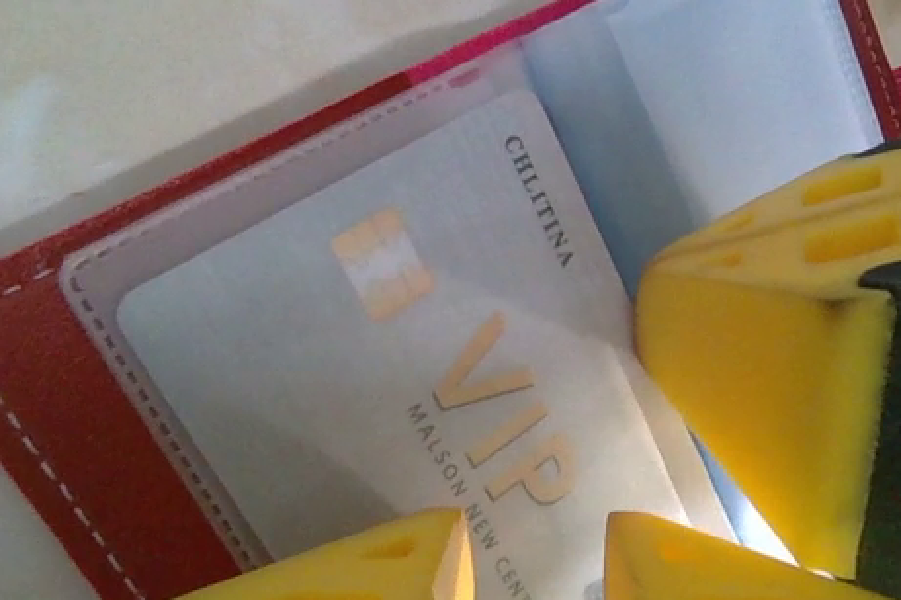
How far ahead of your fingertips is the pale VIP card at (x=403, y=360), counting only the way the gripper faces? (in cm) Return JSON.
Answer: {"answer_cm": 1.1}
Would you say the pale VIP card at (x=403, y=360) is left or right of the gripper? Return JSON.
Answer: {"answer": "left"}
